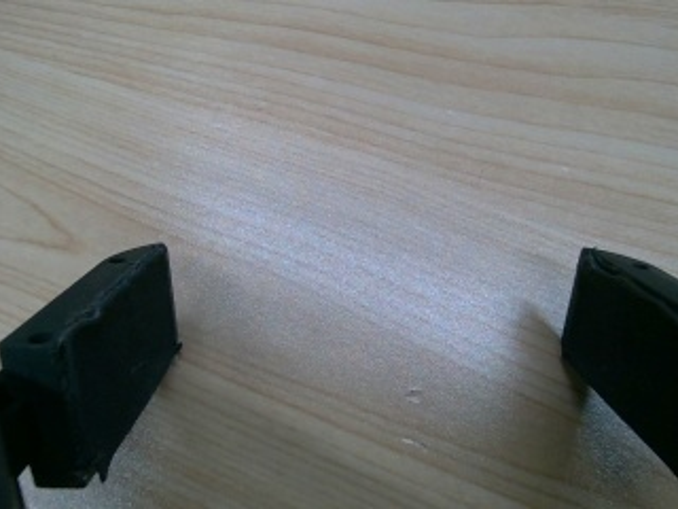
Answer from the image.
(1) i need the depth for the point at (206, 384)
Roughly is fine. Reply in plain English.
Solution: 0.09 meters.
(2) What's the camera's distance to the point at (498, 467)? Roughly is fine. Reply in plain English.
Solution: The camera is 0.09 meters from the point at (498, 467).
(3) Depth comparison between the point at (509, 374) and the point at (119, 85): which is farther? Reply in plain English.
Solution: The point at (119, 85), I'd say.
(4) please estimate depth for the point at (547, 334)
Roughly is fine. Reply in plain English.
Solution: Estimated at 0.10 meters.
(5) Is distance camera to the point at (562, 155) smaller than 0.09 meters? Return a boolean.
Solution: False
(6) Based on this photo, what's the distance between the point at (498, 467) and the point at (509, 374)? Roughly is fine. Reply in plain English.
Solution: Approximately 0.02 meters.
